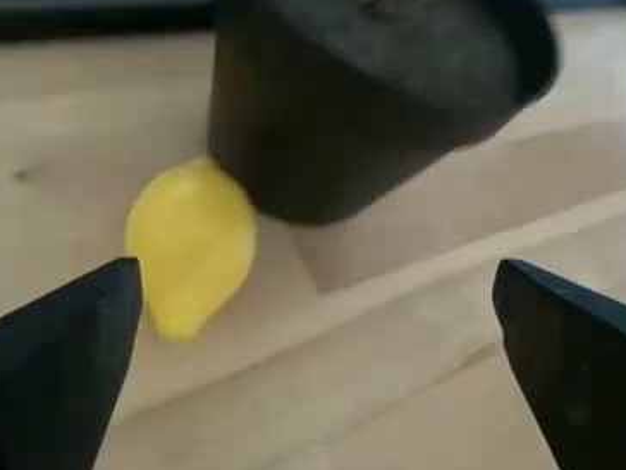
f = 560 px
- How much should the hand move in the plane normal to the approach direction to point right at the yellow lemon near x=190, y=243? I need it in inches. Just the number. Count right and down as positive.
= (-1.4, 1.0)
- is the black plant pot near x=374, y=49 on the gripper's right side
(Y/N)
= Y
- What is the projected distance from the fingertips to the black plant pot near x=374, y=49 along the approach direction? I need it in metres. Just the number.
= 0.096
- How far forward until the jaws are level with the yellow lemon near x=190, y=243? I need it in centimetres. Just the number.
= 7.5
